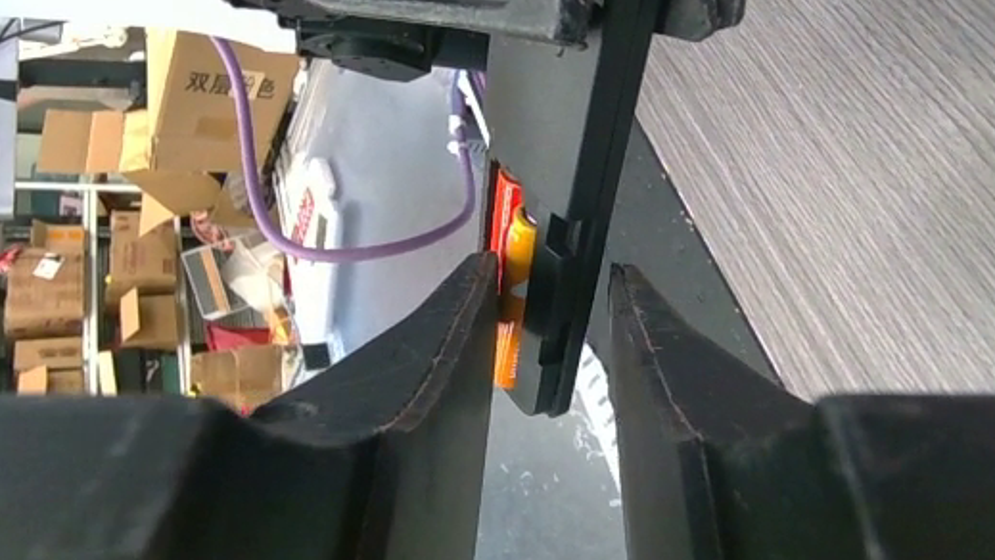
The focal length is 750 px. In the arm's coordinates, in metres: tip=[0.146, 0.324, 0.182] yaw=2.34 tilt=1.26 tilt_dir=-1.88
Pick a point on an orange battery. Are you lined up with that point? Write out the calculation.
Orange battery: pixel (522, 233)
Spot straight below the gripper: (979, 271)
Gap right in the image ≈ 0.008 m (as if seen from straight overhead; perspective puts the point's pixel left of the landing spot)
Gap up in the image ≈ 0.007 m
Image right, in the arm's axes = (cos(yaw), sin(yaw)) = (cos(2.34), sin(2.34)) = (-0.696, 0.718)
Image up, in the arm's axes = (-sin(yaw), cos(yaw)) = (-0.718, -0.696)
Move = gap right × image right + gap up × image up = 0.008 × (-0.696, 0.718) + 0.007 × (-0.718, -0.696) = (-0.011, 0.001) m
Goal = tip + move = (0.146, 0.324) + (-0.011, 0.001) = (0.135, 0.325) m
Distance to move = √((-0.011)² + 0.001²) = 0.011 m
Lined up (within 0.02 m)? 0.011 < 0.02, so yes
